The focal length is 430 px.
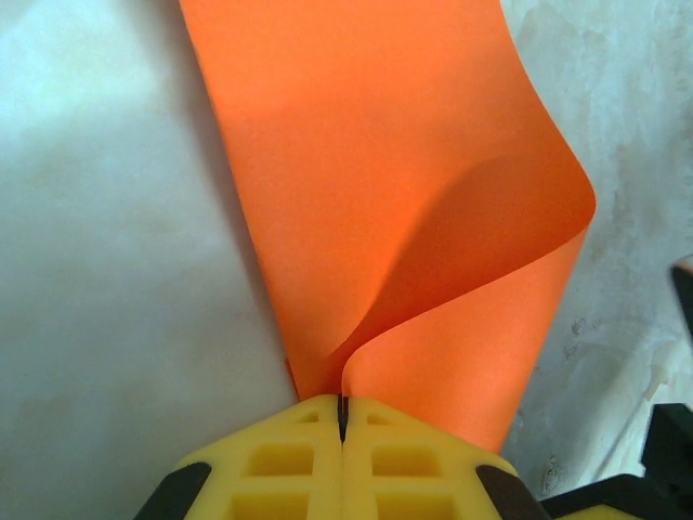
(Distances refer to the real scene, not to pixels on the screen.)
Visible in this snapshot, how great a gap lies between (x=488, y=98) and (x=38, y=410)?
0.399 ft

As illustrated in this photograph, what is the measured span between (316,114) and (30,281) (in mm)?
58

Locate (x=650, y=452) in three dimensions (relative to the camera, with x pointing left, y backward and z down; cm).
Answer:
(-9.6, -13.0, 5.8)

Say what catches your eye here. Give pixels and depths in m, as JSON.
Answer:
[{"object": "paper", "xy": [368, 163], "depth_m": 0.094}]

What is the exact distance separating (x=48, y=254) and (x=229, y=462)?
0.136 feet

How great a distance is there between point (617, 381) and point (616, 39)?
0.146 meters

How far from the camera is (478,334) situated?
108mm

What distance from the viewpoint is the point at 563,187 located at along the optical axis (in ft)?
0.411

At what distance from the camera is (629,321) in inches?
7.67

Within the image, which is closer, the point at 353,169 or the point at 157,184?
the point at 157,184

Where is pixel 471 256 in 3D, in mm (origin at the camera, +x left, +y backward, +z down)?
(-34, -110, -2)

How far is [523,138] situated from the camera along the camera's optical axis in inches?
4.84

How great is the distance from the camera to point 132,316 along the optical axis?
0.071 meters

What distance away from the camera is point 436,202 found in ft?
0.350

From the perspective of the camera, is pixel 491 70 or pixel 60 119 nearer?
pixel 60 119

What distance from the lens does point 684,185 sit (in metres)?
0.231

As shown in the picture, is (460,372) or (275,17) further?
(460,372)

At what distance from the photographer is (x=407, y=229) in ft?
0.333
